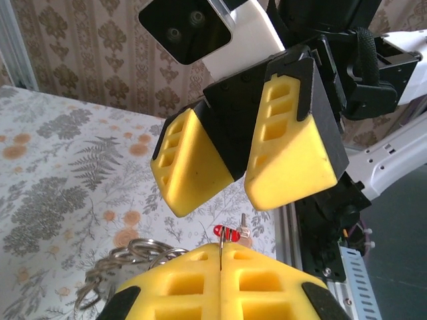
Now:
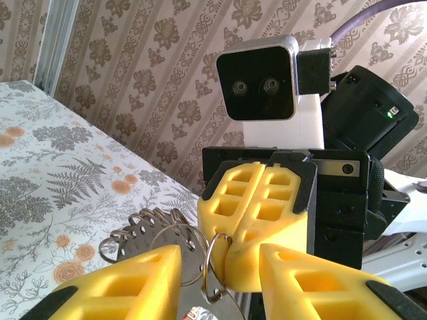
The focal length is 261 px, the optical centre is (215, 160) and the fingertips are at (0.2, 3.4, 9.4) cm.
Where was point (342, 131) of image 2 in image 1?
[313, 15]
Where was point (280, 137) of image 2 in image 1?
[241, 55]
